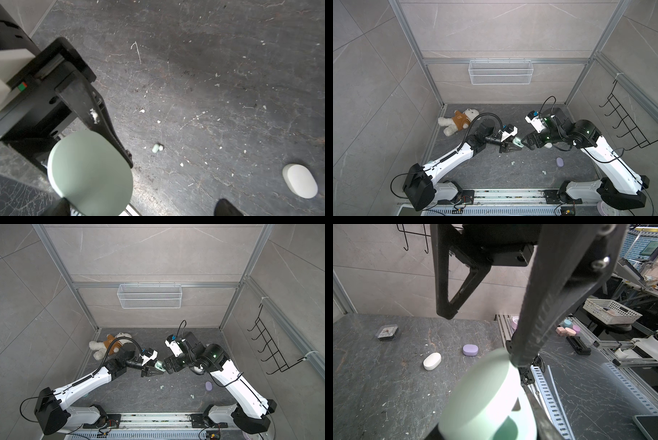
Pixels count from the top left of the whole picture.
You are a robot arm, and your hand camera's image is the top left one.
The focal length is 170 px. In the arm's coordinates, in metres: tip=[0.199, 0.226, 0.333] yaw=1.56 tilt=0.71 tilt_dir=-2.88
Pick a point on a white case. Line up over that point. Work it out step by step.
White case: pixel (300, 181)
Spot straight below the gripper: (171, 162)
Gap right in the picture ~ 0.250 m
Gap up in the picture ~ -0.027 m
Picture right, in the arm's axes = (cos(yaw), sin(yaw)) = (cos(1.56), sin(1.56)) = (0.011, 1.000)
Picture up, in the arm's axes = (-sin(yaw), cos(yaw)) = (-1.000, 0.011)
Move = gap right * picture right + gap up * picture up = 0.250 * (0.011, 1.000) + (-0.027) * (-1.000, 0.011) = (0.030, 0.250) m
New position = tip + move = (0.199, 0.226) + (0.030, 0.250) = (0.229, 0.476) m
Length of the move = sqrt(0.030**2 + 0.250**2) = 0.252 m
Lined up to begin with (within 0.02 m)? 0.252 >= 0.02, so no
